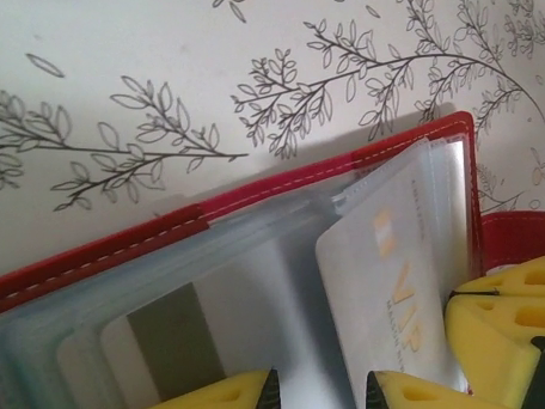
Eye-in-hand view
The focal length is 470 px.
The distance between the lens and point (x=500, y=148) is 18 centimetres.
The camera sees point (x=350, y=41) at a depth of 12 centimetres.
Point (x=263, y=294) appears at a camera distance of 10 centimetres.
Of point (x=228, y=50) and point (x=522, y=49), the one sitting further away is point (x=522, y=49).
